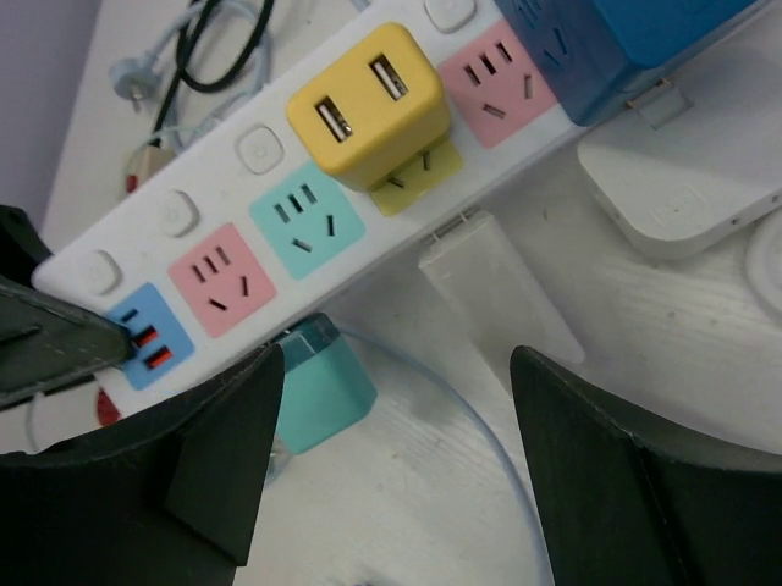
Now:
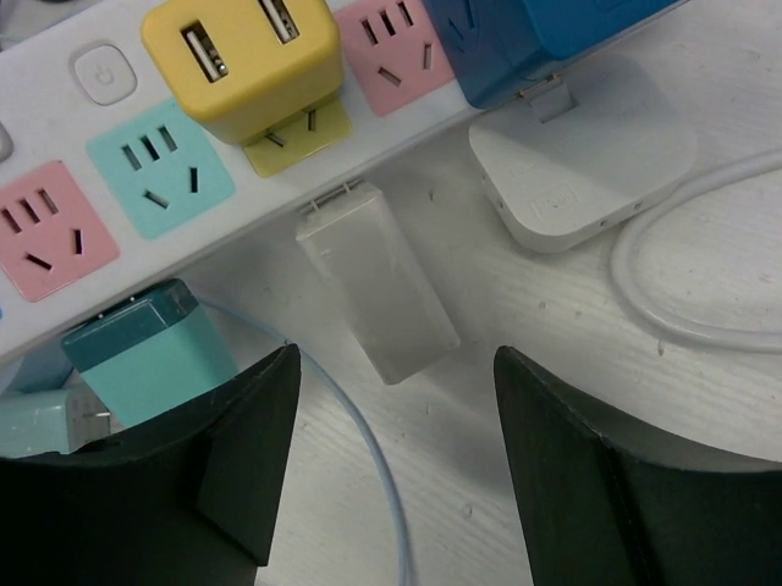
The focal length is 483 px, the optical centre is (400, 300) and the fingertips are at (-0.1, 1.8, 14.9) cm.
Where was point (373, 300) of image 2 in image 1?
[493, 318]
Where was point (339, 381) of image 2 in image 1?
[468, 399]
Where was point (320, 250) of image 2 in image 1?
[441, 275]
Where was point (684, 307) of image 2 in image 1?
out of view
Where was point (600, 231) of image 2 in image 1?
[733, 231]
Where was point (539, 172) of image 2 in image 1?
[654, 179]
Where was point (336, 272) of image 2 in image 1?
[457, 294]
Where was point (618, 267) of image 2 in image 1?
[755, 270]
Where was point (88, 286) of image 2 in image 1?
[253, 322]
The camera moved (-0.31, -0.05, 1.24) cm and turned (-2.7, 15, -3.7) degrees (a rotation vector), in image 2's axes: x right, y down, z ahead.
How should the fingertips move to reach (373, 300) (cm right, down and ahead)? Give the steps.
Match in image 1: (493, 318)
Lens distortion: small
Corrected for the turn = (493, 318) rotated by (2.7, -15, 3.7) degrees = (365, 297)
Disparity in x = 365 − 373 = -8 px, too small to triangulate
Depth ≈ 15.0 cm
Right of the camera = (x − centre x) × depth ÷ focal length = (373 − 400) × 15.0 ÷ 483 = -0.8 cm
Down from the camera = (y − centre y) × depth ÷ focal length = (300 − 300) × 15.0 ÷ 483 = 0.0 cm
Offset = (right, down, depth) − fingertips = (-0.8, 0.0, 15.0) − (-0.1, 1.8, 14.9) = (-0.7, -1.8, 0.1) cm
Between the fingers? maybe
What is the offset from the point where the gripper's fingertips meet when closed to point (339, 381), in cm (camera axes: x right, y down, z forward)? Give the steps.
Match in image 1: (468, 399)
Lens distortion: small
Corrected for the turn = (468, 399) rotated by (2.7, -15, 3.7) degrees = (335, 375)
Disparity in y = 375 − 381 = -6 px, too small to triangulate
Depth ≈ 21.0 cm
Right of the camera = (x − centre x) × depth ÷ focal length = (339 − 400) × 21.0 ÷ 483 = -2.7 cm
Down from the camera = (y − centre y) × depth ÷ focal length = (381 − 300) × 21.0 ÷ 483 = 3.5 cm
Offset = (right, down, depth) − fingertips = (-2.7, 3.5, 21.0) − (-0.1, 1.8, 14.9) = (-2.6, 1.7, 6.1) cm
Between the fingers? no
